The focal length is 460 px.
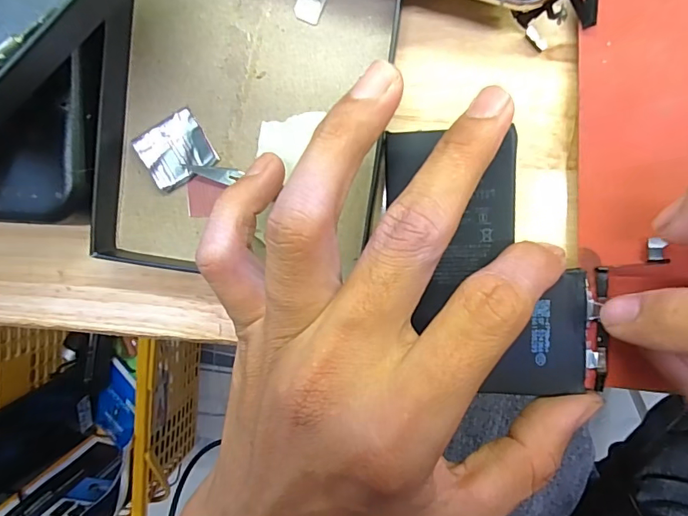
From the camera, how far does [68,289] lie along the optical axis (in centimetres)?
18.8

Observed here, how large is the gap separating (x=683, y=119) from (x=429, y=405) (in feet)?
0.392

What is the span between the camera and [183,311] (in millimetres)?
183

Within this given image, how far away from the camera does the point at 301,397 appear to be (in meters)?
0.120

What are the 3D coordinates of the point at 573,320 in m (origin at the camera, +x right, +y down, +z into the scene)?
(0.076, 0.021, 0.147)

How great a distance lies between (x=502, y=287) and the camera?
0.386ft

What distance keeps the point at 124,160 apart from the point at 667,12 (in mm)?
188

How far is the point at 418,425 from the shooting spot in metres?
0.110

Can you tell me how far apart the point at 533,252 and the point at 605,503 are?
0.315 meters

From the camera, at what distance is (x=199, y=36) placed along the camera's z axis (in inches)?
6.58

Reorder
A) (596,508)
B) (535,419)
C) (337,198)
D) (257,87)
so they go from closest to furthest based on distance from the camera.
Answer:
(337,198) < (535,419) < (257,87) < (596,508)

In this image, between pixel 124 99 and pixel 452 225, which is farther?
pixel 124 99

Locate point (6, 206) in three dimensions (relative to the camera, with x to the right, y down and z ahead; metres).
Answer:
(-0.114, -0.017, 0.165)

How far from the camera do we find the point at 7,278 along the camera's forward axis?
0.192 m

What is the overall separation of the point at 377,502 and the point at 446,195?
8.2 cm

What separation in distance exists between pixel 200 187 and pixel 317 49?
6.6cm

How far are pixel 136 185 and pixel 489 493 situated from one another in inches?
6.38

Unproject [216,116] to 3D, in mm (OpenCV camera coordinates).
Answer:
(-45, -51, 169)

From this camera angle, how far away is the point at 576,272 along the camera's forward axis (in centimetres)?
14.7

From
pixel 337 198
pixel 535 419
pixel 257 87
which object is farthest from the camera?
pixel 257 87

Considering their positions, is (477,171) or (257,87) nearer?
(477,171)

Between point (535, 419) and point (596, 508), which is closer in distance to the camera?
point (535, 419)

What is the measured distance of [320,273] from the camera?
0.125m
